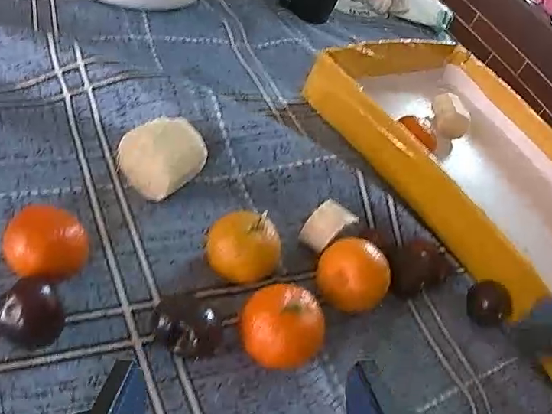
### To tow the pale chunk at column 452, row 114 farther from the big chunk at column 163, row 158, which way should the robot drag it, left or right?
right

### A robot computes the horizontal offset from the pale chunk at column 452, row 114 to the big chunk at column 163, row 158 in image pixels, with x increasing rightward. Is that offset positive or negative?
negative

